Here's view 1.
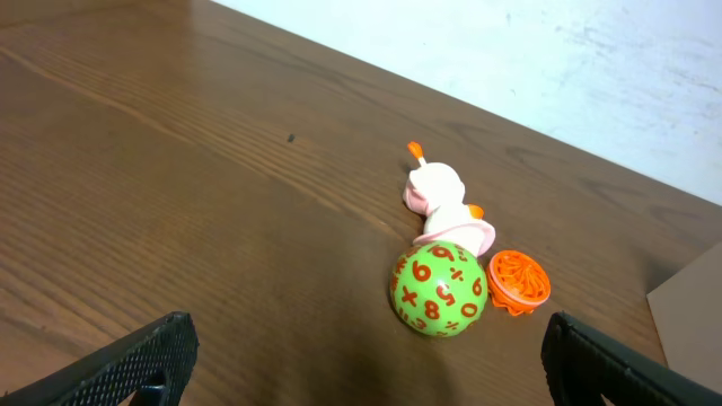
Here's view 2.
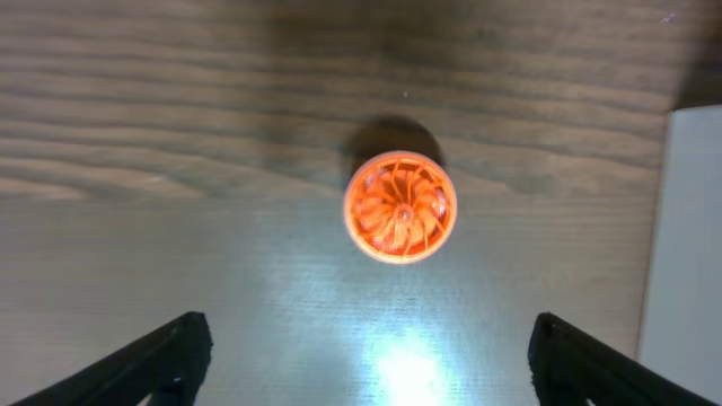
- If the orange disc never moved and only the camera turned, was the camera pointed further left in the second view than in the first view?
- no
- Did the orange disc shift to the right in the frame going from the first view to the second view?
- no
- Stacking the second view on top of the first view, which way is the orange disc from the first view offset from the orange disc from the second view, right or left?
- right
